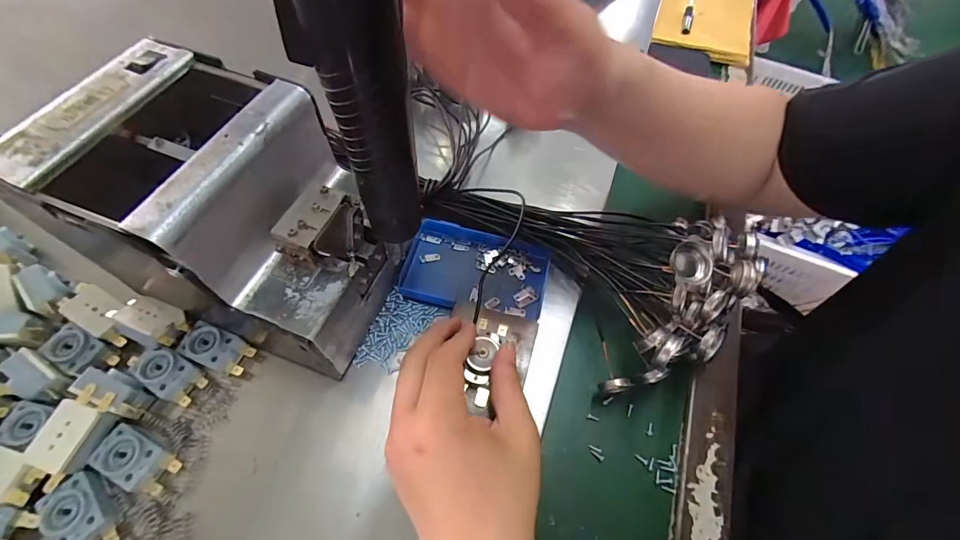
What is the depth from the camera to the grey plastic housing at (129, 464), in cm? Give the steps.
Edge pixels: (100, 443), (163, 489)
Physical span across the view ≈ 4.8 cm
Span in pixels = √((163 − 100)² + (489 − 443)²) = 78 px
Focal length ≈ 410 px
Distance from the camera = focal length × physical span ÷ span in pixels = 410 × 4.8 ÷ 78 = 25.2 cm
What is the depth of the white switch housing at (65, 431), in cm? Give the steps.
Edge pixels: (96, 384), (33, 467)
Physical span across the view ≈ 6.4 cm
Span in pixels = √((96 − 33)² + (467 − 384)²) = 104 px
Distance from the camera = focal length × physical span ÷ span in pixels = 410 × 6.4 ÷ 104 = 25.2 cm
